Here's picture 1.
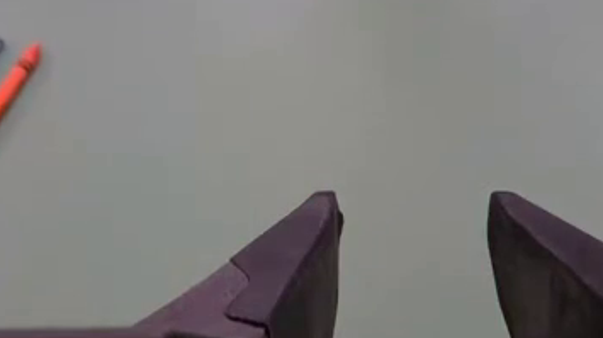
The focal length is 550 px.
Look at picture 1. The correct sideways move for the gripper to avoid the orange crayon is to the right.
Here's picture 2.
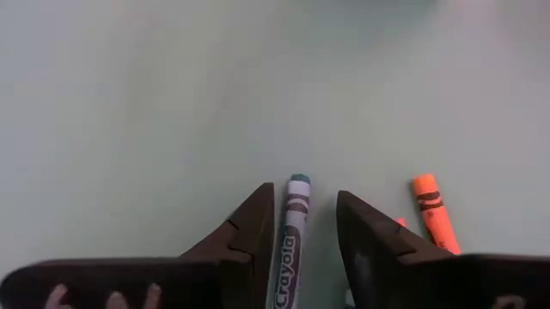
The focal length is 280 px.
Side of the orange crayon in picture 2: right.
